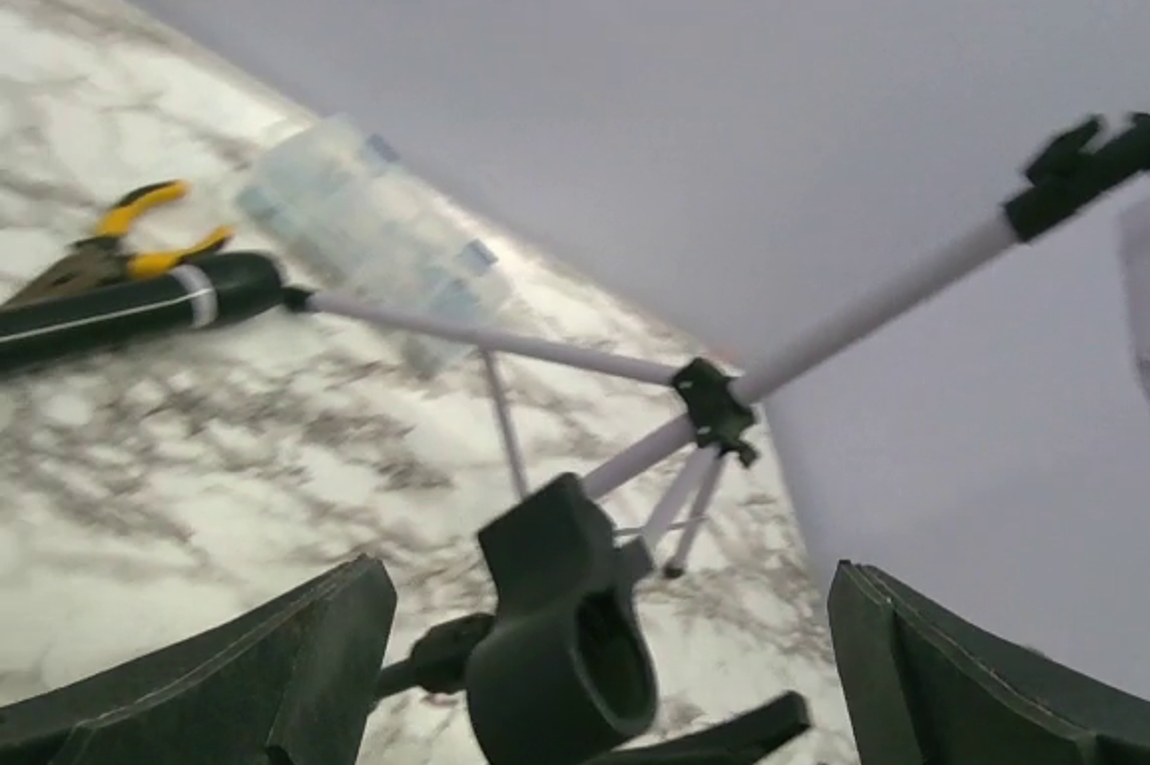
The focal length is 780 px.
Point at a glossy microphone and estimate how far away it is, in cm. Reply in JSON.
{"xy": [228, 287], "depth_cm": 48.7}
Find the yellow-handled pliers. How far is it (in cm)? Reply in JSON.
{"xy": [100, 261], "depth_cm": 46.0}
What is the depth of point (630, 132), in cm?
75.9
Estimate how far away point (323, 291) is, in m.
0.596
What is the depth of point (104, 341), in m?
0.433
